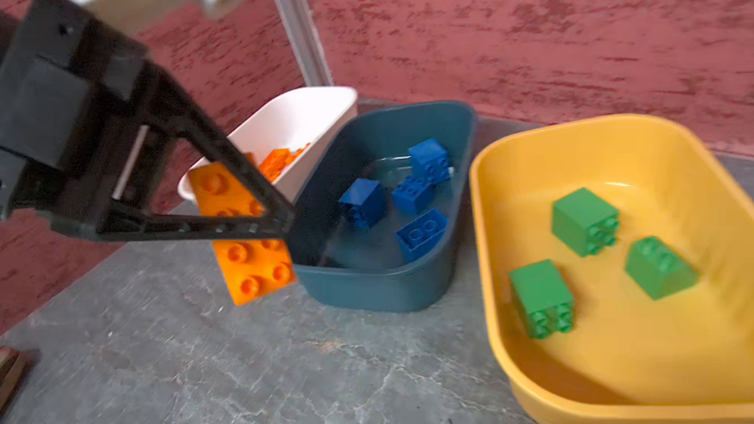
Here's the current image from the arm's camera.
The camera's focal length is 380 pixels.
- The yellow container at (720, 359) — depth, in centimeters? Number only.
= 24
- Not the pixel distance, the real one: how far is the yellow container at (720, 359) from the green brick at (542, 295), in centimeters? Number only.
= 11
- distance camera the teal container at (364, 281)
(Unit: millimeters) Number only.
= 295
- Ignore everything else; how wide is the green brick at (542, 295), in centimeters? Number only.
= 4
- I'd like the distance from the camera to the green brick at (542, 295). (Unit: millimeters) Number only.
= 270
